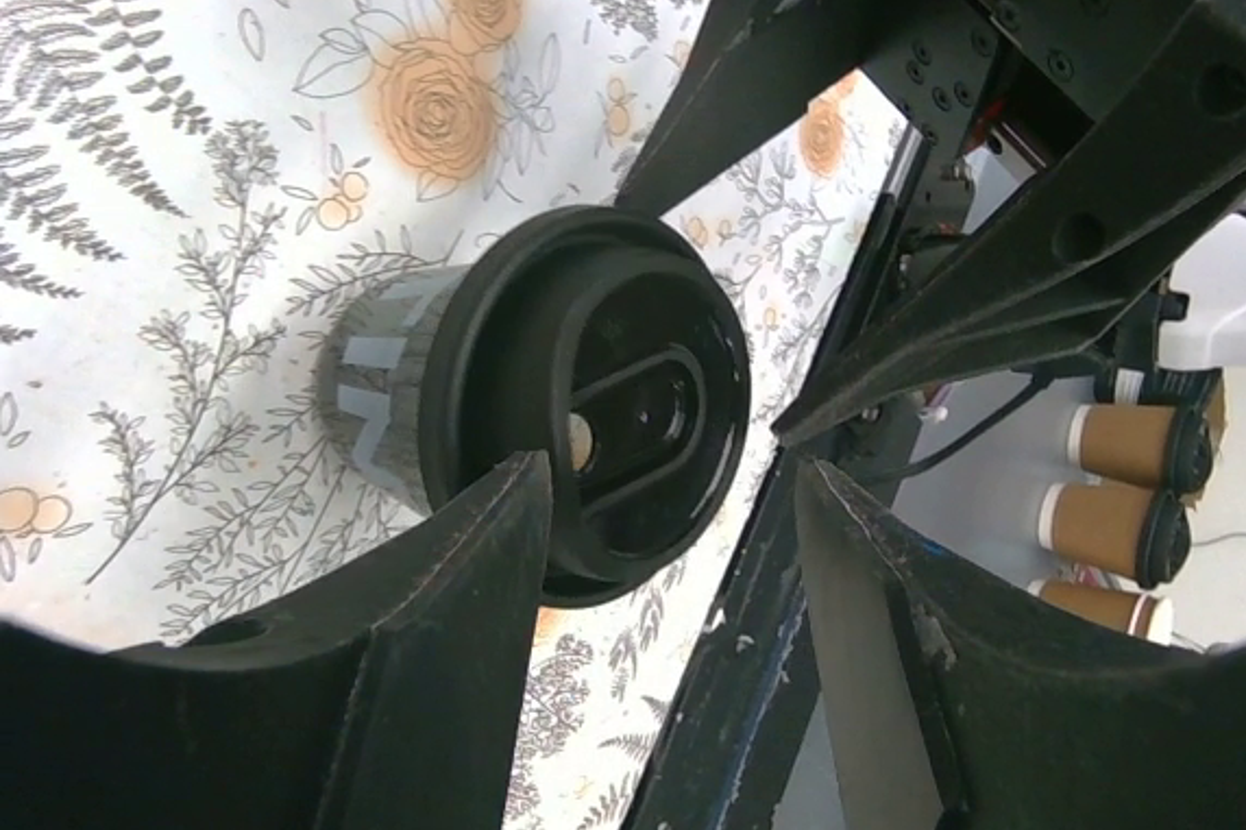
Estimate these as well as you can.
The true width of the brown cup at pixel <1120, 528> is 3.0 inches.
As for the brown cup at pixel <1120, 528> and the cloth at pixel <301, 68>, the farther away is the brown cup.
